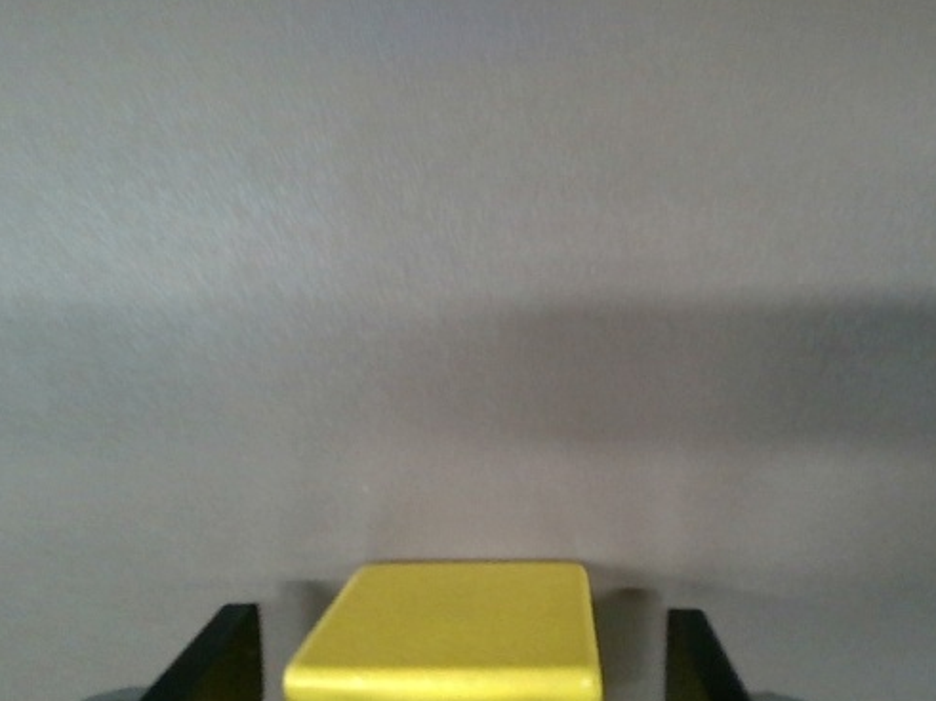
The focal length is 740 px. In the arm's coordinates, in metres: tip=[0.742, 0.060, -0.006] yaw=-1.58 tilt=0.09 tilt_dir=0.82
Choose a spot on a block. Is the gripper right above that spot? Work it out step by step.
Block: at (445, 692)
Spot straight below the gripper: (471, 631)
Error right in the picture ≈ 0.003 m
Error up in the picture ≈ 0.012 m (measured parallel to the ground, though from here the point appears below the landing spot)
Picture right, in the arm's axes = (cos(yaw), sin(yaw)) = (cos(-1.58), sin(-1.58)) = (-0.009, -1.000)
Picture up, in the arm's axes = (-sin(yaw), cos(yaw)) = (1.000, -0.009)
Move = error right × picture right + error up × picture up = 0.003 × (-0.009, -1.000) + 0.012 × (1.000, -0.009) = (0.012, -0.003) m
New position = tip + move = (0.742, 0.060) + (0.012, -0.003) = (0.754, 0.057) m
Length of the move = √(0.012² + (-0.003)²) = 0.012 m
Lined up (within 0.02 m)? 0.012 < 0.02, so yes
